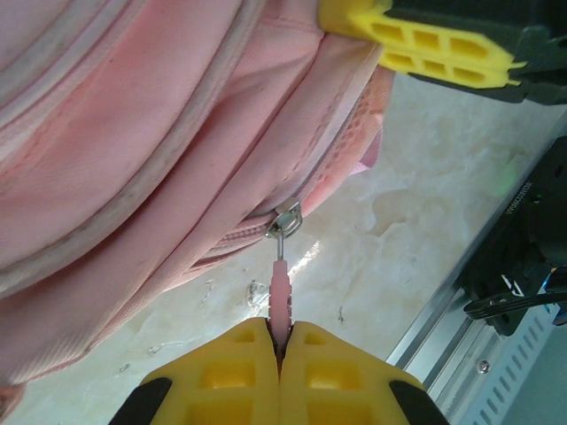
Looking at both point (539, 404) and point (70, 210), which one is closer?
point (70, 210)

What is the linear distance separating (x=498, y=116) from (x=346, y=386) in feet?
1.046

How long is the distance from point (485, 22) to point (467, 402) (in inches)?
11.37

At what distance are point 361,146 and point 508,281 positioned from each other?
0.773 feet

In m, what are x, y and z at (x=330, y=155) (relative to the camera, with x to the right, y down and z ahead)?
(0.018, -0.020, 0.118)

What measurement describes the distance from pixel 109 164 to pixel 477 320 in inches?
11.65

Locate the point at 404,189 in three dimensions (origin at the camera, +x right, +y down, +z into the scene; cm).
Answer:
(9.3, -1.9, 25.5)

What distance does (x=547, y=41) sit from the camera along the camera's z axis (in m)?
0.078

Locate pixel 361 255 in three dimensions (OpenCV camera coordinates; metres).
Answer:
(0.057, 0.027, 0.237)

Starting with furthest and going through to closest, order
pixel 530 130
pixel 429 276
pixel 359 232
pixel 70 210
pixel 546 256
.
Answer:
pixel 530 130
pixel 546 256
pixel 429 276
pixel 359 232
pixel 70 210

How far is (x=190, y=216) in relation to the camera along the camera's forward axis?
10.4 cm

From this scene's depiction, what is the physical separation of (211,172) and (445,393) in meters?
0.261

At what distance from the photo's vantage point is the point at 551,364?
1.034 ft

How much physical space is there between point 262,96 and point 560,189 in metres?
0.299

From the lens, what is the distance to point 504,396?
287 mm

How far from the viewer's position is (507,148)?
305mm

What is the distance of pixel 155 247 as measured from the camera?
10.1 centimetres

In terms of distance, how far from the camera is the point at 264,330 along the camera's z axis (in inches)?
3.19

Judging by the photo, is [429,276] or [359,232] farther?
[429,276]

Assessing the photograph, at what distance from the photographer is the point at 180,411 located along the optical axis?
53mm

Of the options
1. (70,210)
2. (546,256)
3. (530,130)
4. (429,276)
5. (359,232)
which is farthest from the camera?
(530,130)

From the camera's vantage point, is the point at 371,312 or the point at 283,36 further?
the point at 371,312

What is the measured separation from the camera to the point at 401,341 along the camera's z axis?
248 millimetres
